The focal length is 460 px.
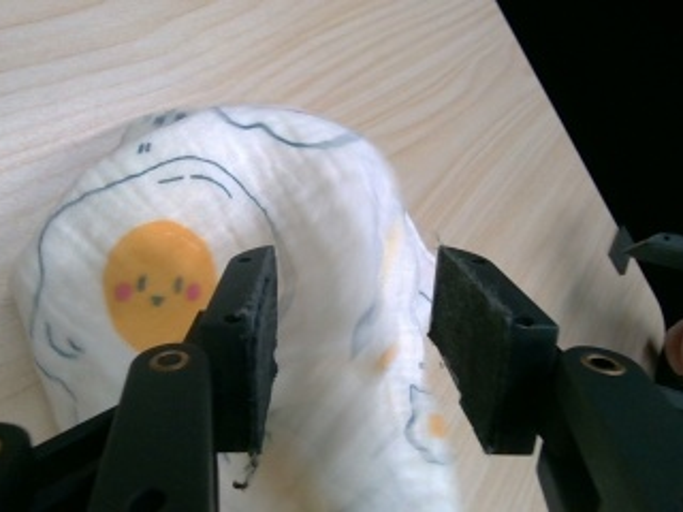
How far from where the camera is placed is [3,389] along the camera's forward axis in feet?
0.373

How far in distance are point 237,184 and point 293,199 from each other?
0.017 m

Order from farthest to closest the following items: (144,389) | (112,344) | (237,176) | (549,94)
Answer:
(549,94) → (237,176) → (112,344) → (144,389)

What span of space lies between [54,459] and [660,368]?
0.430 metres

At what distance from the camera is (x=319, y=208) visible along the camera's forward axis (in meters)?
0.136

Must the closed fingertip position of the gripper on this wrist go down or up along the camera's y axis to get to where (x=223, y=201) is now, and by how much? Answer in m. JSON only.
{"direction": "up", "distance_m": 0.022}

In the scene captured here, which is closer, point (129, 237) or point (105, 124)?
point (129, 237)

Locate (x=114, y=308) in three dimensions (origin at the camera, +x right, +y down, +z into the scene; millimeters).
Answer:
(-56, 13, 112)

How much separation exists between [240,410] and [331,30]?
21.3 cm

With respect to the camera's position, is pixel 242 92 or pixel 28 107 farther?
pixel 242 92

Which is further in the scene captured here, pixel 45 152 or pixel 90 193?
pixel 45 152

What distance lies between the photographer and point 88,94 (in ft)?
0.481

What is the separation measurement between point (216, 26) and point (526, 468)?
257mm

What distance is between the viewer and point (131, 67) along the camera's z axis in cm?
15.9

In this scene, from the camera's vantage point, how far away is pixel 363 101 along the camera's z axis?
237mm

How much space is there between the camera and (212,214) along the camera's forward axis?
0.378 ft

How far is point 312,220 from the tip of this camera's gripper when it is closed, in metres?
0.031

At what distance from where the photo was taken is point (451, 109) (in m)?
0.287

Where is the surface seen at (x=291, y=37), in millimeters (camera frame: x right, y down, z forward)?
(-24, -102, 215)

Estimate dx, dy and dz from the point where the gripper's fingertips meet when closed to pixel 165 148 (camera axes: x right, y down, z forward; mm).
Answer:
(-50, -36, 7)

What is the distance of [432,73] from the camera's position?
284 mm

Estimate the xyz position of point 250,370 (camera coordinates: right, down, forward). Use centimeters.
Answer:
(-1.5, 1.8, 7.3)

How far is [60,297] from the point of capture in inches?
4.29

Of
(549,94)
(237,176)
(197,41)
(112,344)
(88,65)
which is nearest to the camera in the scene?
(112,344)

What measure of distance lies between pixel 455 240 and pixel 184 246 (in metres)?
0.175

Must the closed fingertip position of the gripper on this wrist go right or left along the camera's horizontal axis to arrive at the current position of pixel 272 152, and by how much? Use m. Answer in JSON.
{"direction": "left", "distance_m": 0.023}

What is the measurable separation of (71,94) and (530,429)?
6.19 inches
